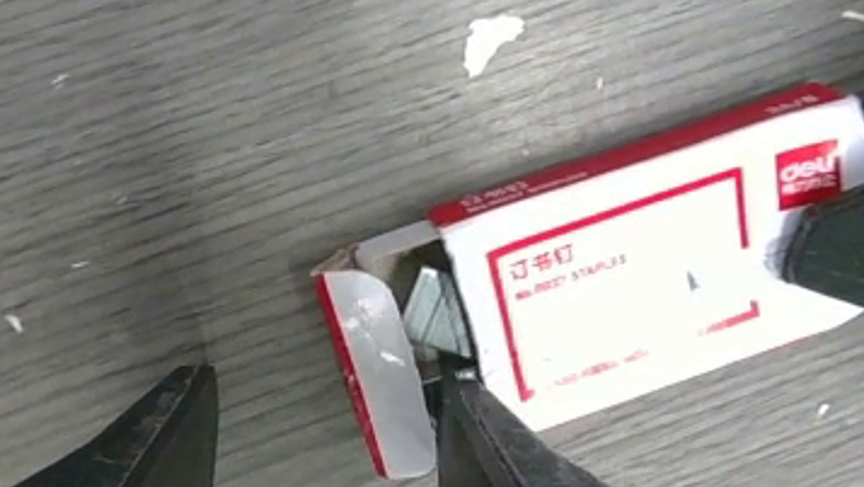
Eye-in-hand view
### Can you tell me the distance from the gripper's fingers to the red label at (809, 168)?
8 centimeters

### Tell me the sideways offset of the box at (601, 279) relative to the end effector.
4 centimeters right

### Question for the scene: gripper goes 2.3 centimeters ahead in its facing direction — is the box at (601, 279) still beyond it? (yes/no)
no

